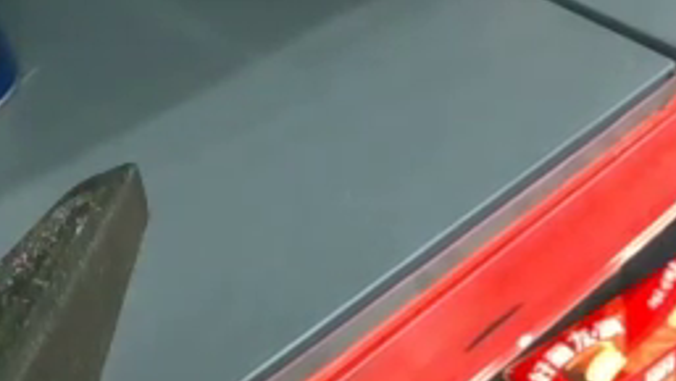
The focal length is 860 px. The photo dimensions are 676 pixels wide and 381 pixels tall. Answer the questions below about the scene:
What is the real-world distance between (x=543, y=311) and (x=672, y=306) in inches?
14.77

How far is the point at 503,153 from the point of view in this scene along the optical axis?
285 mm

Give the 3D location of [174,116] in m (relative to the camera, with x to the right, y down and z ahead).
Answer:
(-0.057, -0.026, 0.316)

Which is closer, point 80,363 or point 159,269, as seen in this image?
point 80,363

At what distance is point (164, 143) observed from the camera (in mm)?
306

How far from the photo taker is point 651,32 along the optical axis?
32.7cm

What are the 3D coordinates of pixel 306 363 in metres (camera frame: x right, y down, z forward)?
(-0.008, 0.047, 0.233)

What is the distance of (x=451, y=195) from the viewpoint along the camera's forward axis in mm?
274

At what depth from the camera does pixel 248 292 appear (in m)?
0.252

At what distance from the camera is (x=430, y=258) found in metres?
0.258

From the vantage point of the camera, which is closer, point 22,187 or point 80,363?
point 80,363

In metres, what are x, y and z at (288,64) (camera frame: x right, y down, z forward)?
(-0.018, -0.048, 0.334)

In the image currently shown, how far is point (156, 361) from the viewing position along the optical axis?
0.778ft

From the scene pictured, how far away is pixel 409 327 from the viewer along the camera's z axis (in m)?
0.247

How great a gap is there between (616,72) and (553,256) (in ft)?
0.262

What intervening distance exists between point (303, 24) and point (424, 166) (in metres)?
0.098

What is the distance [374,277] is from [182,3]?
0.174 meters

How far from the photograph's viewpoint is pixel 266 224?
27.2 cm

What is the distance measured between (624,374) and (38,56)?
41.9 centimetres

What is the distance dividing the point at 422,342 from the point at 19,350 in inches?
6.68
